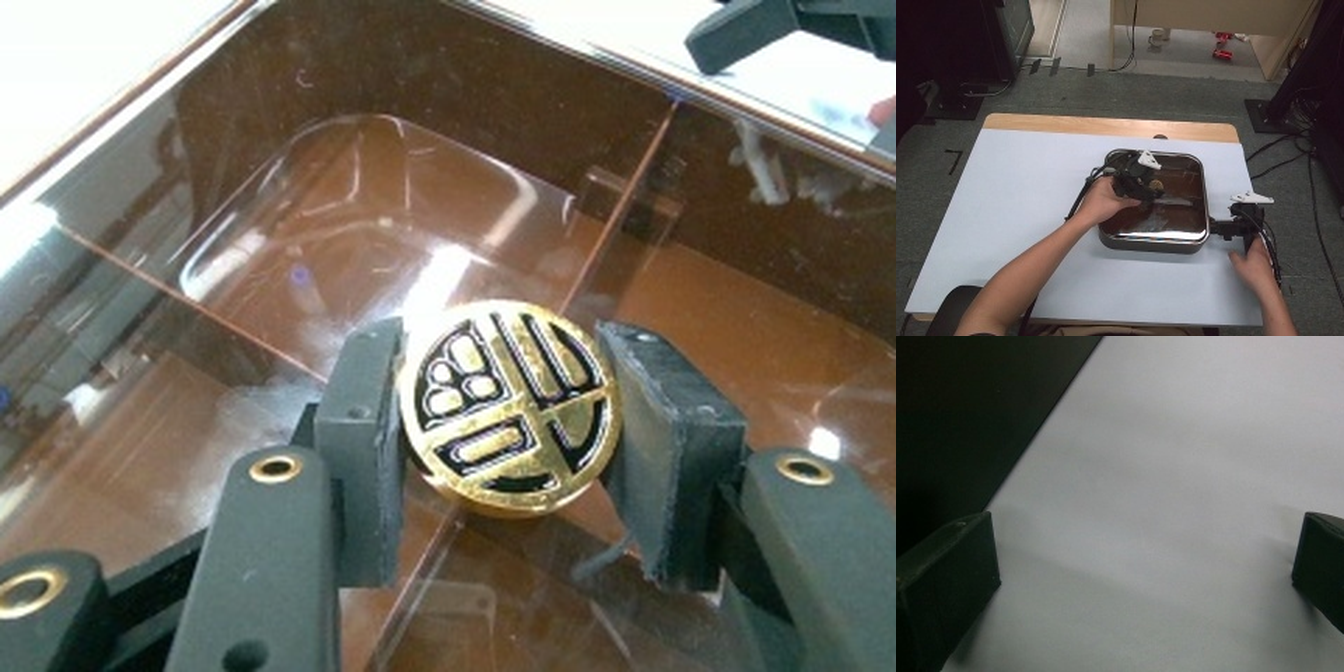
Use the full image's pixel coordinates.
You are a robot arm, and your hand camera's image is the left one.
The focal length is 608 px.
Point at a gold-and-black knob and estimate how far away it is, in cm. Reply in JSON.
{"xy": [508, 416], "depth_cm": 9.0}
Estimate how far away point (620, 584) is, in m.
0.161
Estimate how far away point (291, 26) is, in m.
0.201
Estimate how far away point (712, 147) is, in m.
0.182
